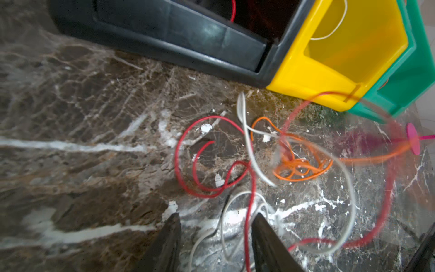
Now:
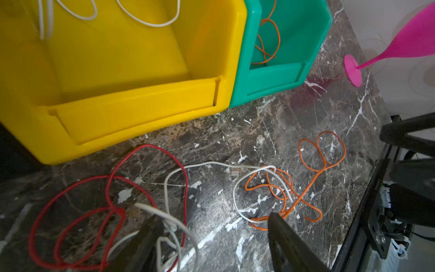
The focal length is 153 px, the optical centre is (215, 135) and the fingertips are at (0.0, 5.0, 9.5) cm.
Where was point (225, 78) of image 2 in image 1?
[365, 86]
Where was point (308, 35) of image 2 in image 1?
[412, 85]
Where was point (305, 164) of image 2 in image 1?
[371, 195]
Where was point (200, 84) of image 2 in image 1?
[347, 81]
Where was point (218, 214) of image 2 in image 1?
[312, 192]
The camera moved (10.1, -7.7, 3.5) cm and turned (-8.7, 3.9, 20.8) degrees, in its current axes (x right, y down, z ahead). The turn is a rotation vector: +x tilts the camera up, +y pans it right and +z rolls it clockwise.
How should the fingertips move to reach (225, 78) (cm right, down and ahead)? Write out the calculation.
Match in image 1: (365, 86)
Lens distortion: small
With the camera's turn undone = (365, 86) rotated by (8.7, -3.9, -20.8) degrees = (326, 12)
Shift in x = 326 − 225 = 101 px
Pixels from centre = 326 − 215 = 111 px
Depth = (focal length × move right − pixels from centre × move ahead) / shift = (153 × 10.1 − 111 × 3.5) / 101 = (1545.3 − 388.5) / 101 = 1156.8 / 101 = 11.5 cm
Right of the camera ≈ 0.8 cm
Down from the camera ≈ -4.0 cm
From the fingertips = (right, down, depth) − fingertips = (0.8, -4.0, 11.5) − (0.0, 5.0, 9.5) = (0.8, -9.0, 2.0) cm
Between the fingers? no
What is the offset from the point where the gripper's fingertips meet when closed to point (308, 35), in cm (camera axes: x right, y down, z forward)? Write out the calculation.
Match in image 1: (412, 85)
Lens distortion: small
With the camera's turn undone = (412, 85) rotated by (8.7, -3.9, -20.8) degrees = (369, -5)
Shift in x = 369 − 308 = 61 px
Pixels from centre = 369 − 215 = 154 px
Depth = (focal length × move right − pixels from centre × move ahead) / shift = (153 × 10.1 − 154 × 3.5) / 61 = (1545.3 − 539) / 61 = 1006.3 / 61 = 16.5 cm
Right of the camera ≈ 10.0 cm
Down from the camera ≈ -10.1 cm
From the fingertips = (right, down, depth) − fingertips = (10.0, -10.1, 16.5) − (0.0, 5.0, 9.5) = (10.0, -15.1, 7.0) cm
Between the fingers? no
